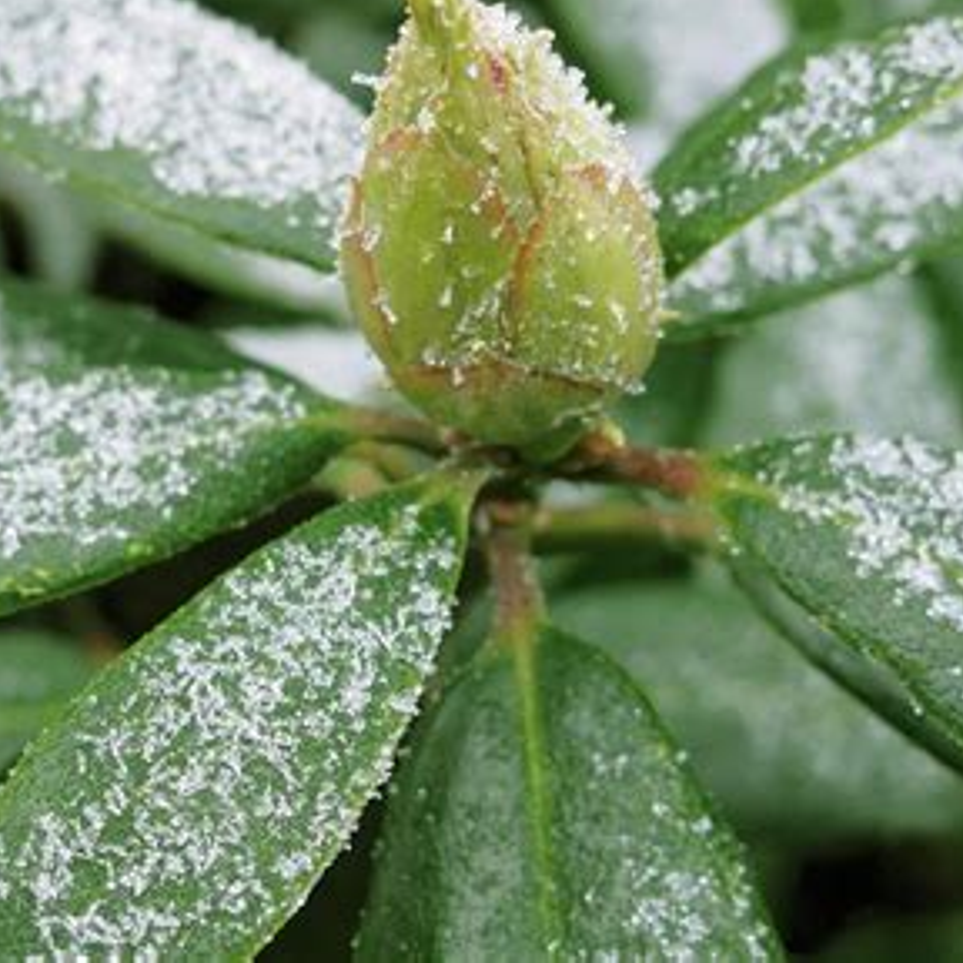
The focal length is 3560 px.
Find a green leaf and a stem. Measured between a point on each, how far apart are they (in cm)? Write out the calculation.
Green leaf: at (118, 91), depth ≈ 29.0 cm
Stem: at (620, 526), depth ≈ 30.1 cm
Gap in the image plane ≈ 5.5 cm
Depth gap = 30.1 - 29.0 = 1.1 cm
Total distance = √(gap in the image plane² + depth gap²) = √(5.5² + 1.1²) = 5.6 cm
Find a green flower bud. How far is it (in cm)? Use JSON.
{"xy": [496, 229], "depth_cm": 25.0}
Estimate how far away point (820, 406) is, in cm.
34.0
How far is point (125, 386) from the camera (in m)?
0.27
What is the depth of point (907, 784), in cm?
32.4
